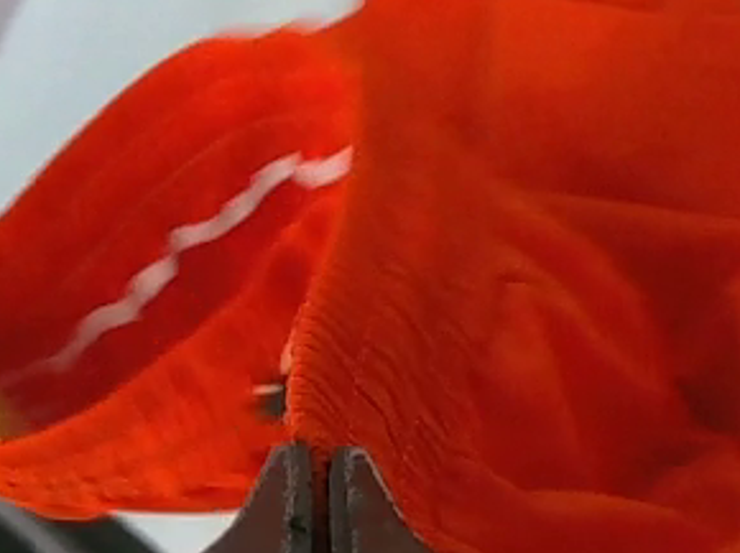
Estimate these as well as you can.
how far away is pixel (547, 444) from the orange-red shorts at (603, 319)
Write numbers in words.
Six centimetres.
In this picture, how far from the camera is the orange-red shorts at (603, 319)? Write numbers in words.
Thirty-eight centimetres.
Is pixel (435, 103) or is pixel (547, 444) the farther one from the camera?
Pixel (435, 103).
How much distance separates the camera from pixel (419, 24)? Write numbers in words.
Forty-nine centimetres.
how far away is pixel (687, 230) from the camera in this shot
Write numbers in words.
Forty-one centimetres.
